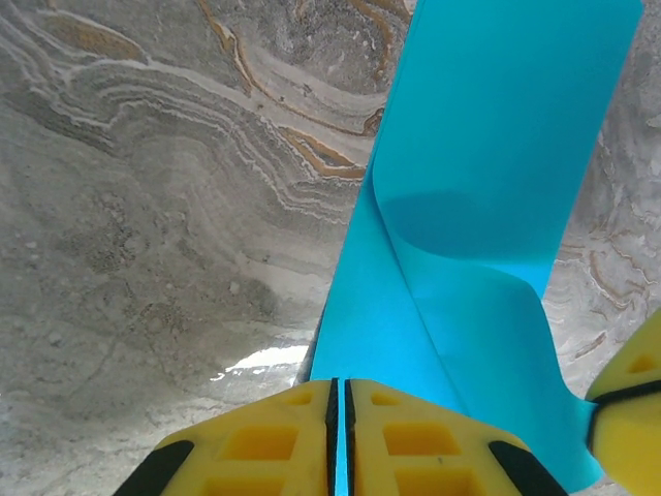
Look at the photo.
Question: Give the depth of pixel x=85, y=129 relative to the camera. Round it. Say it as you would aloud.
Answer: Three inches.

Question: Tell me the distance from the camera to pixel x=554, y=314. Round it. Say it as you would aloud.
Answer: Seven inches.

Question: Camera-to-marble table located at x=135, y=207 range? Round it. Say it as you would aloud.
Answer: Three inches.

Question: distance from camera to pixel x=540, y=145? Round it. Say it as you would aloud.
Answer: Six inches.

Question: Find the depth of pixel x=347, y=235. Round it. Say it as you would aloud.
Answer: Four inches.

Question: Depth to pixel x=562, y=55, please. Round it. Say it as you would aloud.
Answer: Five inches.

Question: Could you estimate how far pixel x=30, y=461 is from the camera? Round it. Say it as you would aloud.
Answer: Three inches.

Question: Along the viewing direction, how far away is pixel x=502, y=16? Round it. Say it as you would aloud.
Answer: Five inches.

